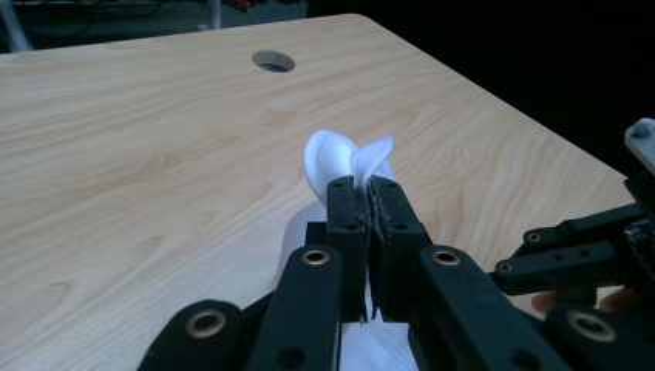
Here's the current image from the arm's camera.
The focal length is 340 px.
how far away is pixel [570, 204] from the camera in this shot Approximately 33.5 centimeters.
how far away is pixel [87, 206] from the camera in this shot Approximately 20.8 centimeters.
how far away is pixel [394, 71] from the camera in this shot Approximately 44.8 centimeters.
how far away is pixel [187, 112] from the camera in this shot Approximately 29.2 centimeters.
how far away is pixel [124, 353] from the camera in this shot Approximately 16.2 centimeters.
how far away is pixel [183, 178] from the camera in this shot Approximately 24.2 centimeters.
